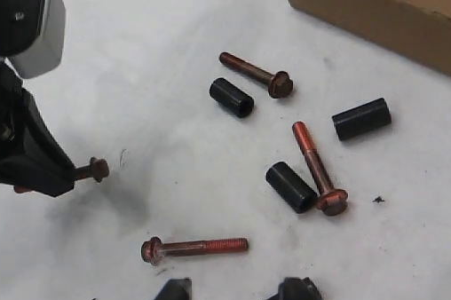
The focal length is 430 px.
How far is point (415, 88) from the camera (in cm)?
29.3
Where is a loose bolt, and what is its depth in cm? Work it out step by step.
Location: (196, 248)
Opposite edges: (141, 251), (248, 251)
Span in the image = 248 - 141 = 107 px
True span ≈ 7.4 cm
Depth = focal length * true span / span in the image = 430 * 7.4 / 107 = 29.7 cm
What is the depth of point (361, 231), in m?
0.269
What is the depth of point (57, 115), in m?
0.409
